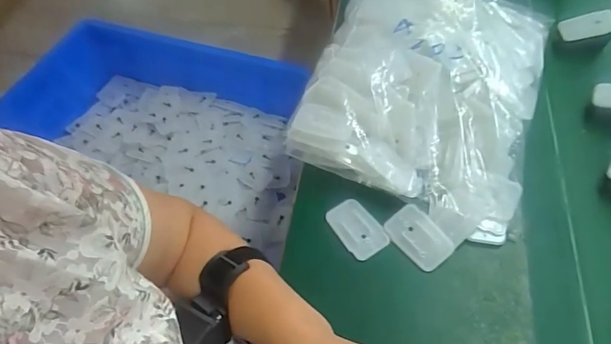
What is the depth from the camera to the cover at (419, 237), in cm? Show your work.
Edge pixels: (395, 213), (442, 262)
Real size parallel to the image plane ≈ 7.3 cm
Size in the image = √((442 − 395)² + (262 − 213)²) = 68 px
Focal length ≈ 430 px
Depth = focal length × real size ÷ size in the image = 430 × 7.3 ÷ 68 = 46.2 cm
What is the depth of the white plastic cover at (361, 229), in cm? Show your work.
Edge pixels: (339, 204), (376, 253)
Real size parallel to the image plane ≈ 6.8 cm
Size in the image = √((376 − 339)² + (253 − 204)²) = 61 px
Depth = focal length × real size ÷ size in the image = 430 × 6.8 ÷ 61 = 47.9 cm
